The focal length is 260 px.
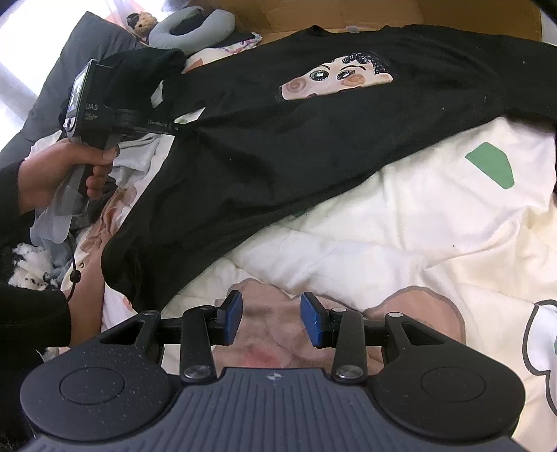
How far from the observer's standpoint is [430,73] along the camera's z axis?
0.25m

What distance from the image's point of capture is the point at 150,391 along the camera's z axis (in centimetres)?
4.5

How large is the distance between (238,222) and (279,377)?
0.22 metres

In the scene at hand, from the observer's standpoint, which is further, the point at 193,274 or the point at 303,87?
the point at 303,87

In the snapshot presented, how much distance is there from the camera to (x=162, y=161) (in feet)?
1.61

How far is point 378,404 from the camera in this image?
0.04 metres

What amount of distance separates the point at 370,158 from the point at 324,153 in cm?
5.1

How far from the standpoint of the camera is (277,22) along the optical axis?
59.6cm

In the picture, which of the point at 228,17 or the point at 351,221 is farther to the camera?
the point at 228,17

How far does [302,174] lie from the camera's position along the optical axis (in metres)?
0.26

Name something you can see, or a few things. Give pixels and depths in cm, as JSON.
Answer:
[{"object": "cream quilt", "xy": [400, 223], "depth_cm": 20.1}]

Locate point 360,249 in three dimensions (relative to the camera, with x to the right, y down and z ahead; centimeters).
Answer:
(6.7, 1.1, 20.5)

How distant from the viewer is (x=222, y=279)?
0.884ft

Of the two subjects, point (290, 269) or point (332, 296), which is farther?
point (290, 269)

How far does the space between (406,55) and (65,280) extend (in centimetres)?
79.9

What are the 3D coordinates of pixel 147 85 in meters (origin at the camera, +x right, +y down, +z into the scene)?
(-0.336, -0.388, 0.531)

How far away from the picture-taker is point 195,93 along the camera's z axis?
0.53 metres

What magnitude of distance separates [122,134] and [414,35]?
47.2cm
